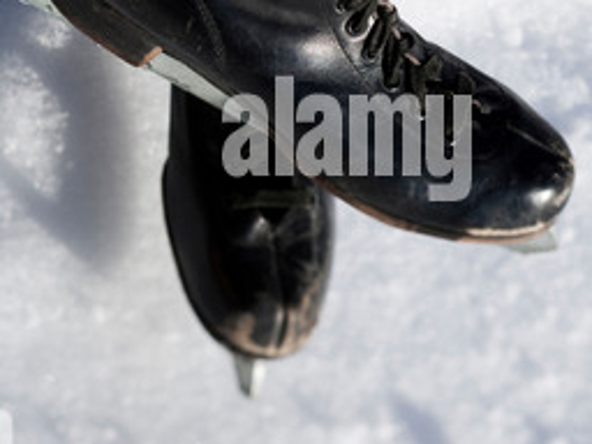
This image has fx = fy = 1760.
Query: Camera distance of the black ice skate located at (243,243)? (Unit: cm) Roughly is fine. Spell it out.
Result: eighty-nine centimetres
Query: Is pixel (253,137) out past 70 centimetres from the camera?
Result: yep
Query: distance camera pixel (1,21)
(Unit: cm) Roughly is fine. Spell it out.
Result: one hundred three centimetres
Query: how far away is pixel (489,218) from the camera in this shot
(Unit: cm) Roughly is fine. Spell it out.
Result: ninety-four centimetres
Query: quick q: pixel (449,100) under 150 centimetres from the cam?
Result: yep
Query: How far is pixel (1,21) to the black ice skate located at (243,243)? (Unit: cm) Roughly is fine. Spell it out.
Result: twenty-four centimetres
